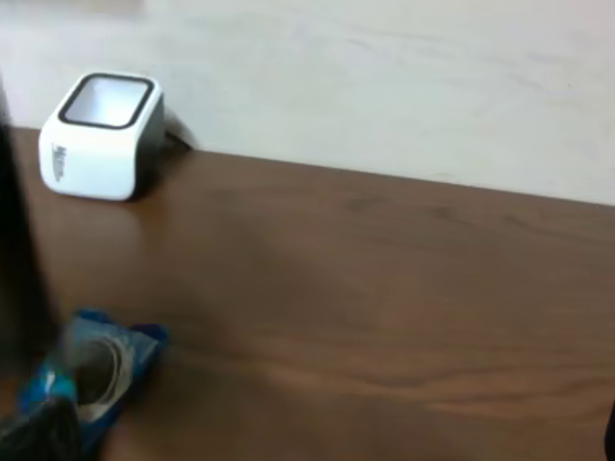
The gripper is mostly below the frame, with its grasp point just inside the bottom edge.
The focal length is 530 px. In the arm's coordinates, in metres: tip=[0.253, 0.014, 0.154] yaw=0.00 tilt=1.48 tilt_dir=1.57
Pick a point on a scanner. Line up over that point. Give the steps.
Scanner: pixel (102, 136)
Spot straight below the gripper: below the picture
Gap right in the picture: about -0.198 m
Gap up in the picture: about 0.372 m
Picture right, in the arm's axes = (cos(yaw), sin(yaw)) = (cos(0.00), sin(0.00)) = (1.000, 0.000)
Picture up, in the arm's axes = (-sin(yaw), cos(yaw)) = (0.000, 1.000)
Move = gap right * picture right + gap up * picture up = -0.198 * (1.000, 0.000) + 0.372 * (0.000, 1.000) = (-0.198, 0.372) m
Target = tip + move = (0.253, 0.014) + (-0.198, 0.372) = (0.055, 0.386) m
Length of the move = sqrt((-0.198)^2 + 0.372^2) = 0.421 m
Lined up already (within 0.02 m)? 0.421 >= 0.02, so no
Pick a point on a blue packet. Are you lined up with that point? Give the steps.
Blue packet: pixel (102, 364)
Spot straight below the gripper: below the picture
Gap right in the picture: about -0.112 m
Gap up in the picture: about 0.139 m
Picture right, in the arm's axes = (cos(yaw), sin(yaw)) = (cos(0.00), sin(0.00)) = (1.000, 0.000)
Picture up, in the arm's axes = (-sin(yaw), cos(yaw)) = (0.000, 1.000)
Move = gap right * picture right + gap up * picture up = -0.112 * (1.000, 0.000) + 0.139 * (0.000, 1.000) = (-0.112, 0.139) m
Target = tip + move = (0.253, 0.014) + (-0.112, 0.139) = (0.141, 0.153) m
Length of the move = sqrt((-0.112)^2 + 0.139^2) = 0.179 m
Lined up (within 0.02 m)? 0.179 >= 0.02, so no
